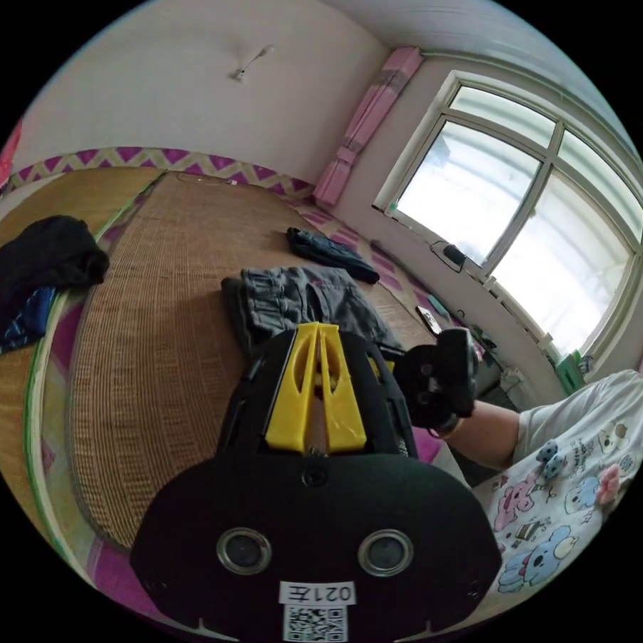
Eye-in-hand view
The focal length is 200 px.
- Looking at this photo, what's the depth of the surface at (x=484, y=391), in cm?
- Roughly 97.8 cm.
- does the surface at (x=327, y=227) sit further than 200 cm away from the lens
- no
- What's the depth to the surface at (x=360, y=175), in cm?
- The camera is 159.6 cm from the surface at (x=360, y=175).
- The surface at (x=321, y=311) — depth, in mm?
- Maybe 410 mm.
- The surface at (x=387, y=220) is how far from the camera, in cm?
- The surface at (x=387, y=220) sits about 151.3 cm away.
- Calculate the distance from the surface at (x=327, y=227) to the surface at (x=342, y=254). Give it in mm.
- Approximately 706 mm.
